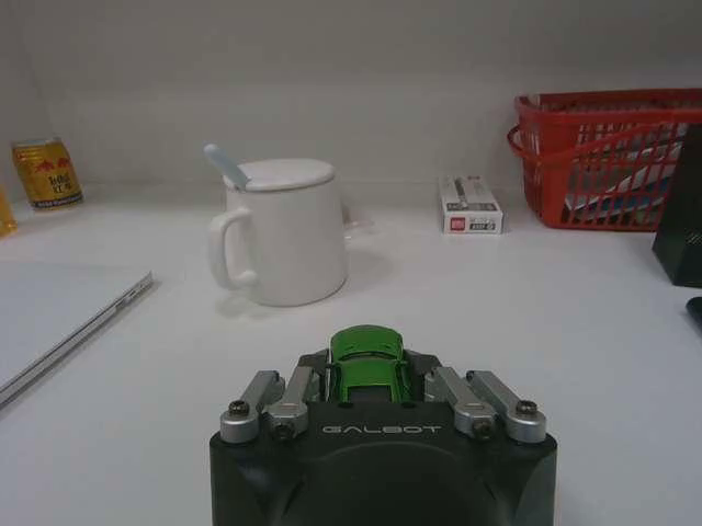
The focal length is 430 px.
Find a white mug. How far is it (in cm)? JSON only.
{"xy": [283, 256], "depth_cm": 31.2}
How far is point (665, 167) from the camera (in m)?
0.381
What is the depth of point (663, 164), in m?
0.379
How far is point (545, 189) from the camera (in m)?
0.425
